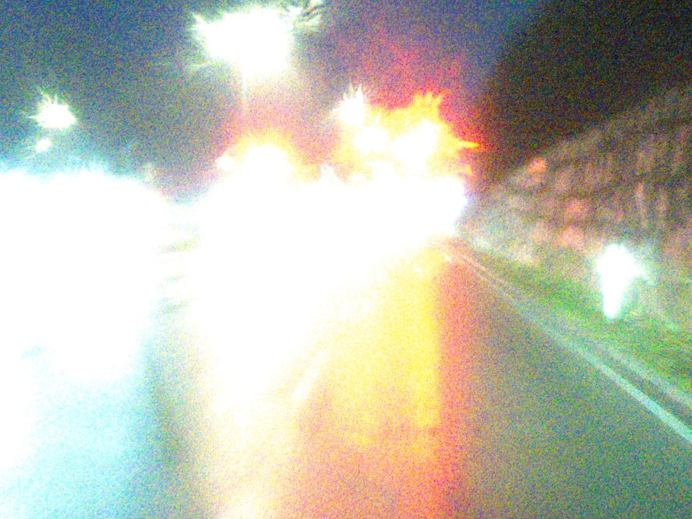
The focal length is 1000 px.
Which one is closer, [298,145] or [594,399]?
[594,399]

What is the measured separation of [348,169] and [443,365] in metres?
68.6

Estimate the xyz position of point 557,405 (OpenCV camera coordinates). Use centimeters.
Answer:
(176, 116, 822)

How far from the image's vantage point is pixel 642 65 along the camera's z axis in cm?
3107

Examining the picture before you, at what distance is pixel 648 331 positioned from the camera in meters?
12.2

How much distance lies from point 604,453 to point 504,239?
6248cm

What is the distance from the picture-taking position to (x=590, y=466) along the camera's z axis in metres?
6.24

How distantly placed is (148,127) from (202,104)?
1.63m

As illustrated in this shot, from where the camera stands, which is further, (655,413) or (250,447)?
(655,413)

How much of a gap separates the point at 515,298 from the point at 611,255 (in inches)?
210

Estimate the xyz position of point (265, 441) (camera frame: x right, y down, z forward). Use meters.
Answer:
(-0.54, 1.19, 6.99)

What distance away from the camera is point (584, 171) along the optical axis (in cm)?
1968

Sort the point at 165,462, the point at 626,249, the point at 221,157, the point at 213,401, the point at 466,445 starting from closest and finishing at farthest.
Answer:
the point at 165,462
the point at 466,445
the point at 213,401
the point at 626,249
the point at 221,157

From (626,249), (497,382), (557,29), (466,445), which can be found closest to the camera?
(466,445)

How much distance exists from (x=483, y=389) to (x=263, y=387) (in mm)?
1960

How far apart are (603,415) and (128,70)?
23.3 m

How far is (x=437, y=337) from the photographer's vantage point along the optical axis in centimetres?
1289

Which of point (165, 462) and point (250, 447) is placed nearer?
point (165, 462)

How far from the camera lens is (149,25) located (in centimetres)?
2884

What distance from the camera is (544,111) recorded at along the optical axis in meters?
50.8

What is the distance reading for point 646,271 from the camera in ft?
45.7

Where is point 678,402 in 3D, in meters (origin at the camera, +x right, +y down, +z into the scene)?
(2.74, 1.13, 8.06)

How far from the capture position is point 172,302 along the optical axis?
96.1 feet
